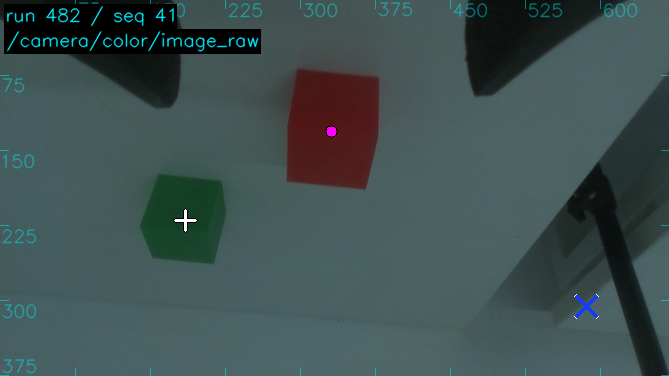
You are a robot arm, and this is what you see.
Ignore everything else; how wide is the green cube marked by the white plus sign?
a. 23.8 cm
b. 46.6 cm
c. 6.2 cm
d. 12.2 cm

c

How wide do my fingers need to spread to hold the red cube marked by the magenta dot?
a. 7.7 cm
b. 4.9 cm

b

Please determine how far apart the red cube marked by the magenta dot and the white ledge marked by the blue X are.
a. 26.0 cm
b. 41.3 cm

b

